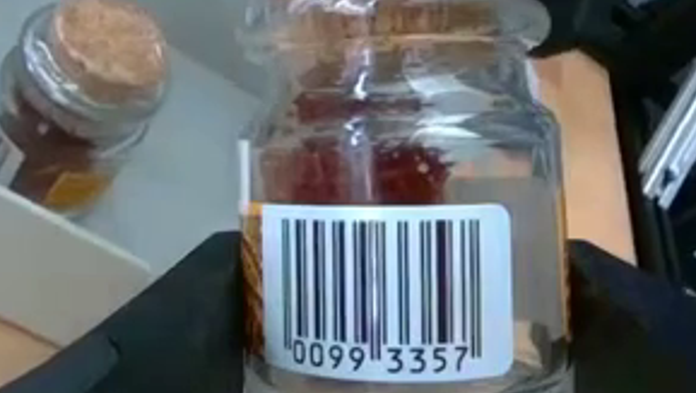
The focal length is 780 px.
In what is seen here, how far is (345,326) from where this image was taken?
3.10 inches

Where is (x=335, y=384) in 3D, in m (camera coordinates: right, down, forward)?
(-0.001, 0.019, 0.080)

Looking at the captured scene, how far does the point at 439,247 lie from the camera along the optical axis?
0.077m

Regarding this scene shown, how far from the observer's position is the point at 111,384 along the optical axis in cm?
6.5

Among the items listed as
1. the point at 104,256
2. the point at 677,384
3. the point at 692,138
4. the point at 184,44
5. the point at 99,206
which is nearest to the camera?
the point at 677,384

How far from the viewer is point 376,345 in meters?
0.078

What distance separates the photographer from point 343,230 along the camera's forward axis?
7.8 centimetres

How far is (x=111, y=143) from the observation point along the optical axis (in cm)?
18.7

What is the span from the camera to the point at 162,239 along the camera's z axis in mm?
233

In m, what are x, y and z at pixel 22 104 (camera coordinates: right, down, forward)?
(-0.076, -0.021, 0.178)

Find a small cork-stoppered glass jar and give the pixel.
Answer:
(403, 230)

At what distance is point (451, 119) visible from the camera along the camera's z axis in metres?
0.080

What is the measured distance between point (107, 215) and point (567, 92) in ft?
1.043

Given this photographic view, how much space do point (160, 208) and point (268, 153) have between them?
0.530ft

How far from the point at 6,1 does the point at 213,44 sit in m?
0.070

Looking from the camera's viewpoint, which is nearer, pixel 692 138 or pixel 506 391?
pixel 506 391

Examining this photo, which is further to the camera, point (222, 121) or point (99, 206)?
point (222, 121)

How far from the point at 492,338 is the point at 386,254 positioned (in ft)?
0.044
